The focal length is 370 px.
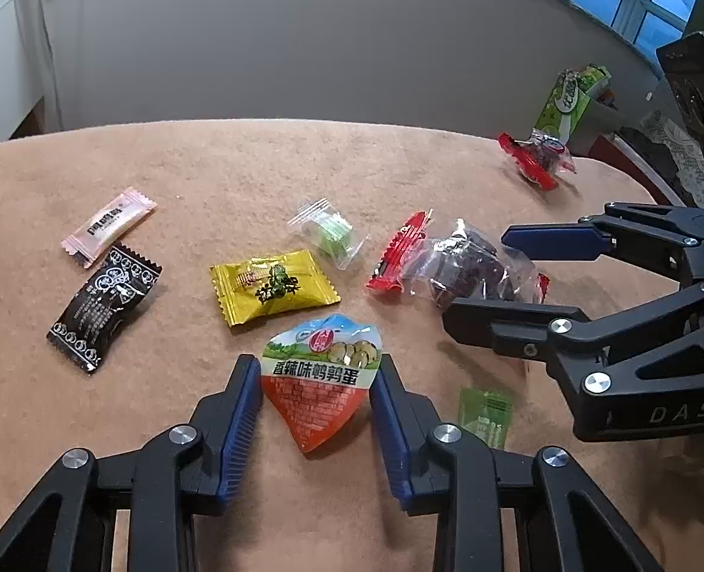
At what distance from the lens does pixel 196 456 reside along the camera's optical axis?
0.07 metres

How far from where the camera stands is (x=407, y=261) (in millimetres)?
161

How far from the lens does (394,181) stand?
211mm

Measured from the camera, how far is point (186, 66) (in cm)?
50.2

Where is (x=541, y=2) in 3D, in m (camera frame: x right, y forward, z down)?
(0.414, 0.515, -0.573)

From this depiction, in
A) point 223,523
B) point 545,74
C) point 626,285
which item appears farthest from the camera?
point 545,74

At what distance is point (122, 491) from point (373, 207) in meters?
0.17

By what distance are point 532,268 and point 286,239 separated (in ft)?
0.41

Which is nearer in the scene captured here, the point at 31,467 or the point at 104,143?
the point at 31,467

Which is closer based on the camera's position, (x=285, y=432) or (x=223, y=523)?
(x=223, y=523)

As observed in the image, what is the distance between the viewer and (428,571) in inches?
3.75

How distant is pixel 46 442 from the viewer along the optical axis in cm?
8.6

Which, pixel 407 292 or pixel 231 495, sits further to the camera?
pixel 407 292

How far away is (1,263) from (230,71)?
21.96 inches

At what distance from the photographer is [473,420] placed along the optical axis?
0.13 meters

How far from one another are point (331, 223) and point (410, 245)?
1.47 inches

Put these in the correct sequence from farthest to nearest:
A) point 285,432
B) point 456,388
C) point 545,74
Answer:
point 545,74 > point 456,388 > point 285,432

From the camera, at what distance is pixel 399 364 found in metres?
0.14

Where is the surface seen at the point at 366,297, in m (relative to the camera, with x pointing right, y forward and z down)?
(0.006, 0.157, 0.005)

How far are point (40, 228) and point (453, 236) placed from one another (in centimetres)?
20.4

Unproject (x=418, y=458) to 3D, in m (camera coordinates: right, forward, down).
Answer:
(0.016, 0.076, 0.039)

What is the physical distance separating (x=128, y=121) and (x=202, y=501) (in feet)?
2.33

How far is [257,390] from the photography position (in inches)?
4.40
